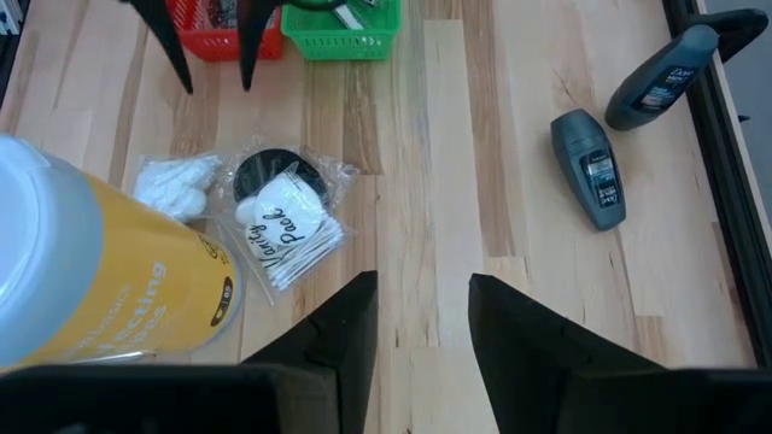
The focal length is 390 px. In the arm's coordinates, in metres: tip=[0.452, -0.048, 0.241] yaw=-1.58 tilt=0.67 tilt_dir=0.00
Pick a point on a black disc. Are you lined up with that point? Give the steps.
Black disc: pixel (261, 168)
Spot straight below the gripper: (400, 325)
Offset right in the picture ≈ -0.135 m
Offset up in the picture ≈ 0.147 m
Picture right, in the arm's axes = (cos(yaw), sin(yaw)) = (cos(-1.58), sin(-1.58)) = (-0.009, -1.000)
Picture up, in the arm's axes = (-sin(yaw), cos(yaw)) = (1.000, -0.009)
Move = offset right · picture right + offset up · picture up = -0.135 · (-0.009, -1.000) + 0.147 · (1.000, -0.009) = (0.148, 0.134) m
Goal = tip + move = (0.452, -0.048) + (0.148, 0.134) = (0.600, 0.086) m
Distance to move = √(0.148² + 0.134²) = 0.200 m
Lined up (within 0.02 m)? 0.200 ≥ 0.02, so no
